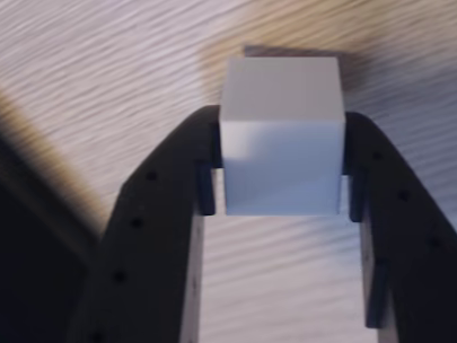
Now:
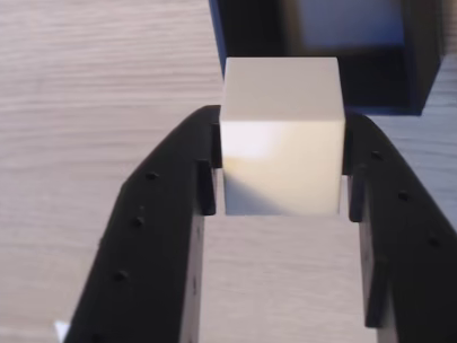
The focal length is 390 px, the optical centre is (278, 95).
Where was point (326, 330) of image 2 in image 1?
out of view
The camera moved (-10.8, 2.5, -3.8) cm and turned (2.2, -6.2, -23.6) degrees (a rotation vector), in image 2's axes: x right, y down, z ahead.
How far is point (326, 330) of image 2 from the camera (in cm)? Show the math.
Match in image 1: out of view, so can't triangulate
Estimated depth ≈ 22.0 cm
